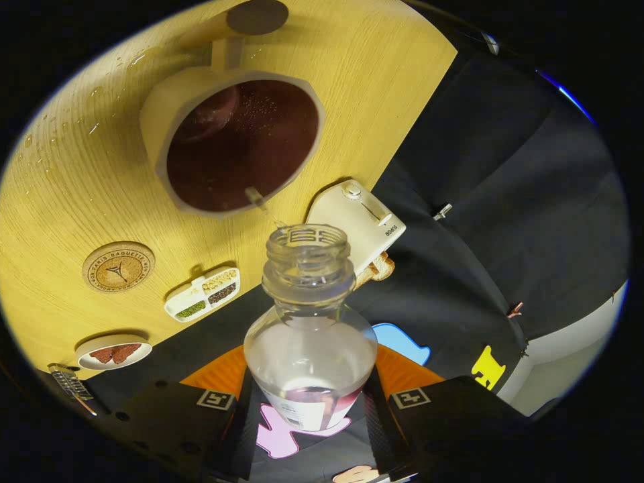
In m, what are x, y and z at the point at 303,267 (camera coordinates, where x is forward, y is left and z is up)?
(0.076, 0.006, -0.010)

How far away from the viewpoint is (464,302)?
2.700ft

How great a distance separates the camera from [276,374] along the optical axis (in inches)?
3.02

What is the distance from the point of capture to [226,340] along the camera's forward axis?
529 mm

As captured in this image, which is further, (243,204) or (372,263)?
(372,263)

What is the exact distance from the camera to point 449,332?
0.727 meters

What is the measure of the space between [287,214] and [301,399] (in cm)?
35.9

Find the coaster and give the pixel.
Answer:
[118,266]

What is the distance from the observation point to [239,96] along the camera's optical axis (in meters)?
0.120

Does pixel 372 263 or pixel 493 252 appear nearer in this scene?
pixel 372 263

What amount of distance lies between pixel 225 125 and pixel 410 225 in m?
0.949

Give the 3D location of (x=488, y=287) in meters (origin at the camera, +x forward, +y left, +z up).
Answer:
(0.913, -0.906, -0.270)

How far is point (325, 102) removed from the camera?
0.696 feet

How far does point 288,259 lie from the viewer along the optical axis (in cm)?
7.7

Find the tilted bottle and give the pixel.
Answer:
(309, 335)

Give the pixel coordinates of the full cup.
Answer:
(242, 144)

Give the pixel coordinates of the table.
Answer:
[81, 188]

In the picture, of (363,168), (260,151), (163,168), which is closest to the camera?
(163,168)

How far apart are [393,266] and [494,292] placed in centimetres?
94.5

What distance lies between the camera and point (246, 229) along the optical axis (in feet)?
1.090

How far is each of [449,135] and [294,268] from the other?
113.4 centimetres
